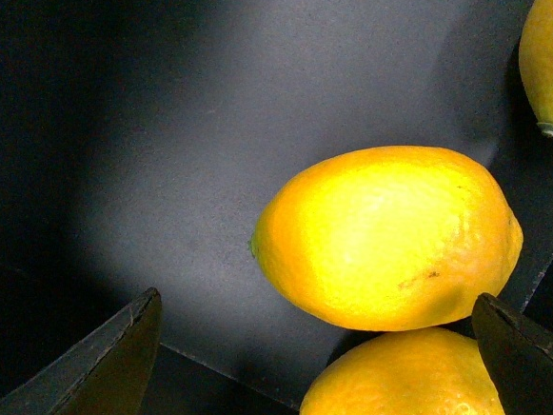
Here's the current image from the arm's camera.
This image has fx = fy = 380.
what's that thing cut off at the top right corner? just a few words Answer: part of a yellow fruit
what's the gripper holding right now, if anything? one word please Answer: nothing
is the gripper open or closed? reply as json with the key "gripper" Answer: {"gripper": "open"}
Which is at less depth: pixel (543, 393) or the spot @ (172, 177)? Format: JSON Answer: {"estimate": "pixel (543, 393)"}
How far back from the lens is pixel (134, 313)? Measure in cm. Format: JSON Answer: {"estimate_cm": 9}
